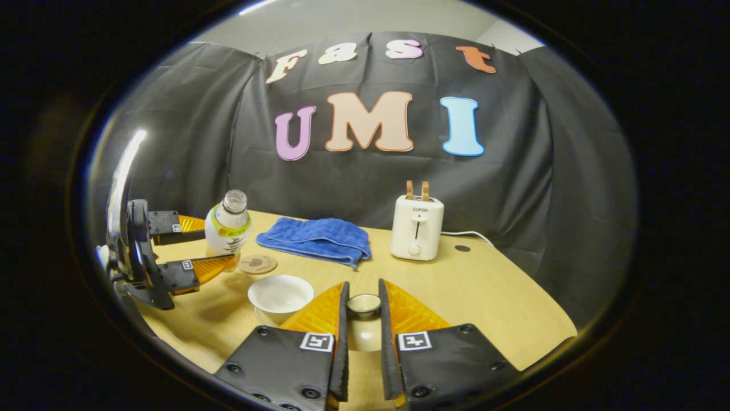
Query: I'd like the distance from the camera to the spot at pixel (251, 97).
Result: approximately 0.751 metres
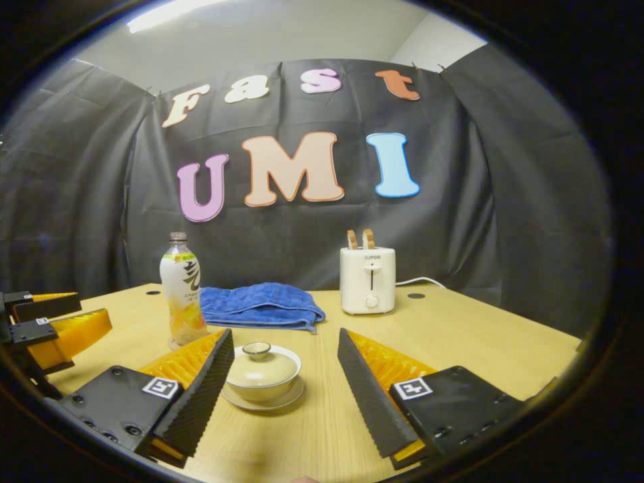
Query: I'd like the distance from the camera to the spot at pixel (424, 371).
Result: approximately 0.079 metres
